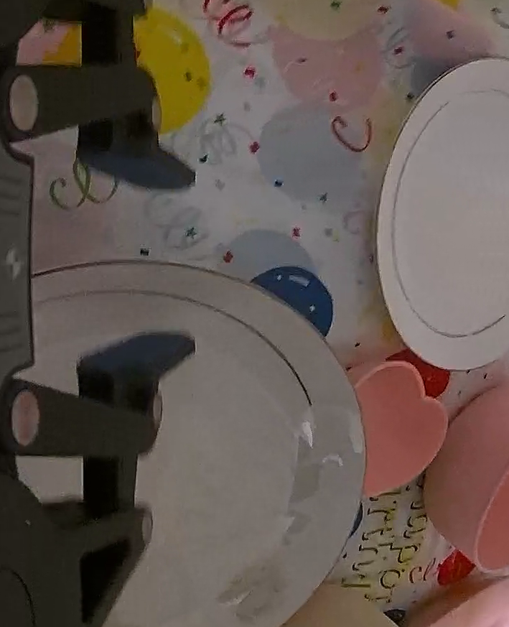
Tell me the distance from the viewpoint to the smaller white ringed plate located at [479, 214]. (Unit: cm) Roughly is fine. 25 cm
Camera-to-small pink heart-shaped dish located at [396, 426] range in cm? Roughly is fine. 25 cm
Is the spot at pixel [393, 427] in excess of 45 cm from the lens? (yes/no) no
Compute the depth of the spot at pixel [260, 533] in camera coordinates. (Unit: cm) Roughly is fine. 23 cm
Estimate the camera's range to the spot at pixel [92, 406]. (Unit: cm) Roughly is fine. 8 cm
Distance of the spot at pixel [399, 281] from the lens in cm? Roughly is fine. 24 cm
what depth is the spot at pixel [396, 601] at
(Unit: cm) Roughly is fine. 33 cm
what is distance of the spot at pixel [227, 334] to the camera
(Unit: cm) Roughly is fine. 19 cm
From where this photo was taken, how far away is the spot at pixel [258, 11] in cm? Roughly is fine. 17 cm
